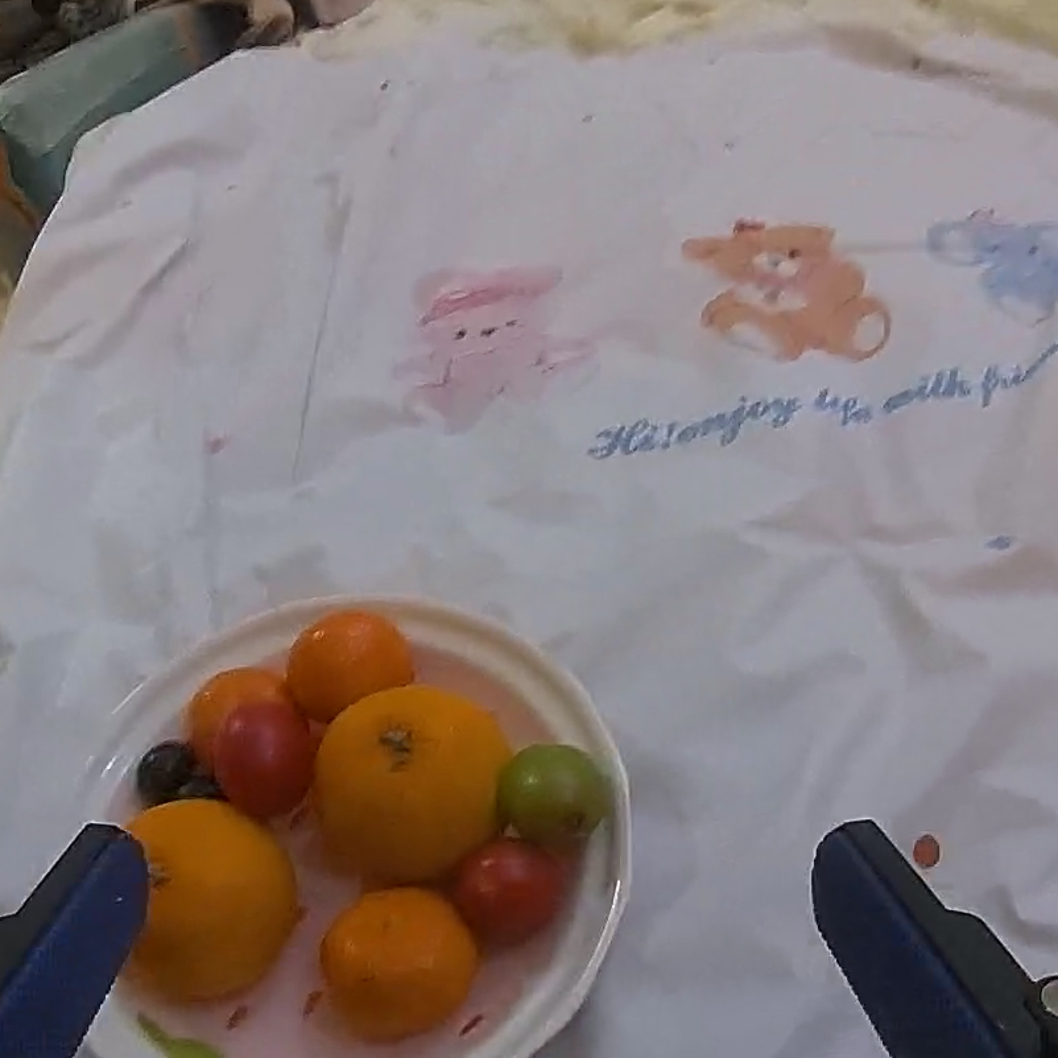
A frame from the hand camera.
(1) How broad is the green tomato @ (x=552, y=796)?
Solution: 3.2 centimetres
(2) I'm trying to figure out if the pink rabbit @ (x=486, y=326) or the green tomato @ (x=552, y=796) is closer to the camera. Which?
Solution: the green tomato
